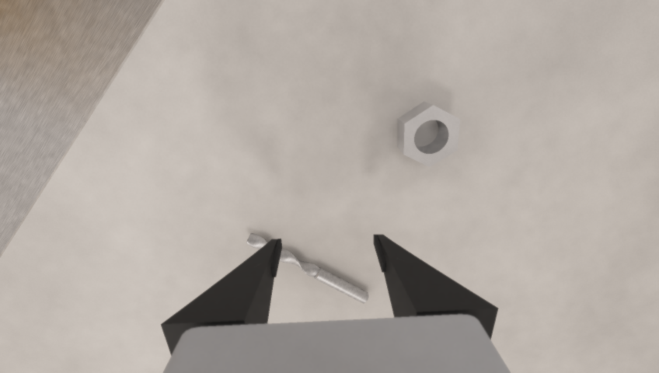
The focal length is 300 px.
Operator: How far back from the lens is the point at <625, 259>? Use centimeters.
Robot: around 23.2 cm
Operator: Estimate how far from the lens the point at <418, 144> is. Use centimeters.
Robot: around 19.3 cm
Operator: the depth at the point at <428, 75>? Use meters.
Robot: around 0.176 m
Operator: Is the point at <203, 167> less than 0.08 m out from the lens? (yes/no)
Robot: no
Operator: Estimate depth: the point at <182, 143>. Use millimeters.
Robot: around 189 mm
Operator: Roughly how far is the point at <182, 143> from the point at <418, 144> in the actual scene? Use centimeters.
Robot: around 15.2 cm
